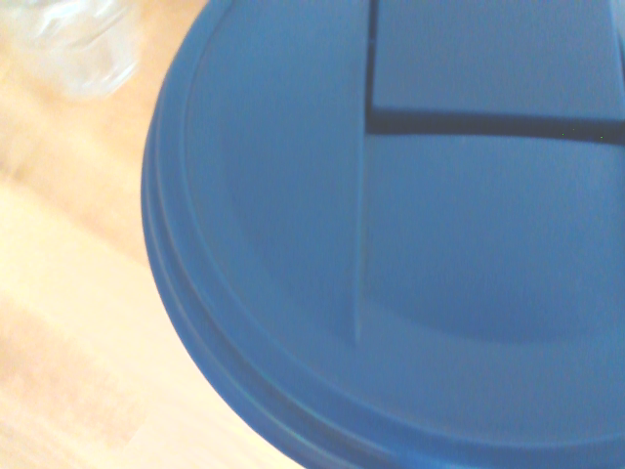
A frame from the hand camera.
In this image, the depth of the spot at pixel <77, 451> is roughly 336 millimetres.
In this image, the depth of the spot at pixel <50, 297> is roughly 346 millimetres.
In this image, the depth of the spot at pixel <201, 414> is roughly 352 millimetres.
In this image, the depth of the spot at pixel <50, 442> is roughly 334 millimetres.
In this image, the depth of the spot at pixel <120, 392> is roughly 344 millimetres.
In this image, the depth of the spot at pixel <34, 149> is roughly 358 millimetres.
